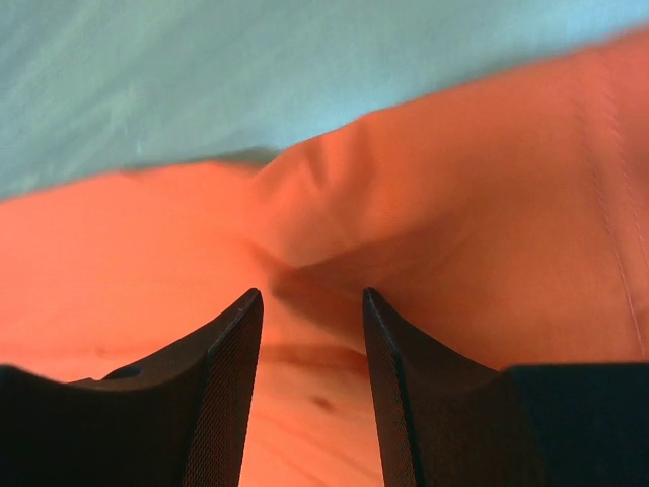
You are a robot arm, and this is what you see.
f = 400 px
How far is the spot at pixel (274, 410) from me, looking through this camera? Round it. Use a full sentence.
The spot at pixel (274, 410) appears at a camera distance of 17 cm.
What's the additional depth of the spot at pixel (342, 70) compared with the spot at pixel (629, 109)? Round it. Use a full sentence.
How much farther the spot at pixel (342, 70) is than the spot at pixel (629, 109) from the camera: 3 cm.
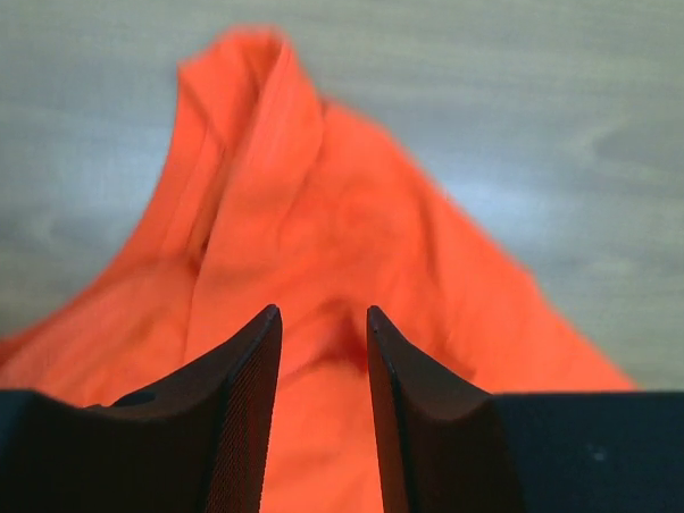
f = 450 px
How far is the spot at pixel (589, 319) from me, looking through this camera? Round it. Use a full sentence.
The spot at pixel (589, 319) appears at a camera distance of 28 cm.
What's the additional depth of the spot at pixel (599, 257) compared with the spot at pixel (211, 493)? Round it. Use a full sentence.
How much farther the spot at pixel (599, 257) is than the spot at pixel (211, 493) from the camera: 20 cm.
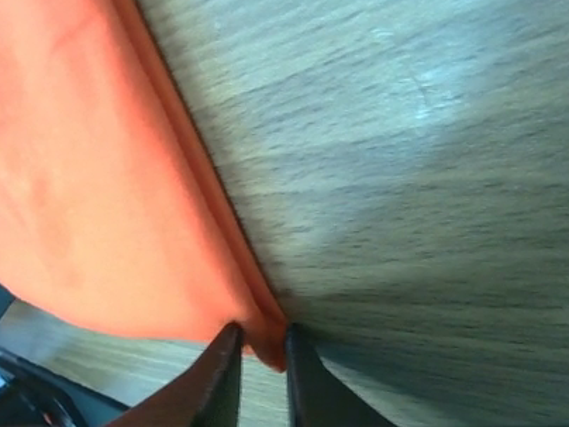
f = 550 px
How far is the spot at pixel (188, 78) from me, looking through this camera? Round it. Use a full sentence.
The spot at pixel (188, 78) appears at a camera distance of 12 cm.
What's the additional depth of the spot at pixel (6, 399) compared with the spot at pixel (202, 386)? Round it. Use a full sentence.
How much farther the spot at pixel (6, 399) is than the spot at pixel (202, 386) from the camera: 38 cm.
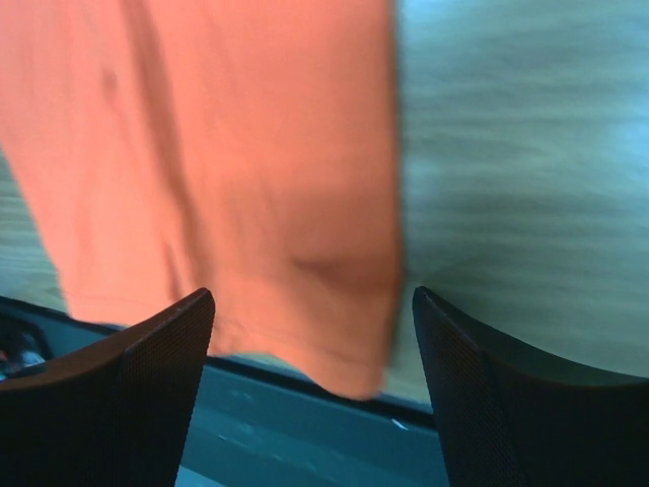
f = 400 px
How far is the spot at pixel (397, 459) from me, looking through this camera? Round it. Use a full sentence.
The spot at pixel (397, 459) appears at a camera distance of 20 cm.
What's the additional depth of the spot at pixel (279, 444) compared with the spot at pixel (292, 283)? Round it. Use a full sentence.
How much farther the spot at pixel (279, 444) is than the spot at pixel (292, 283) from the camera: 8 cm.
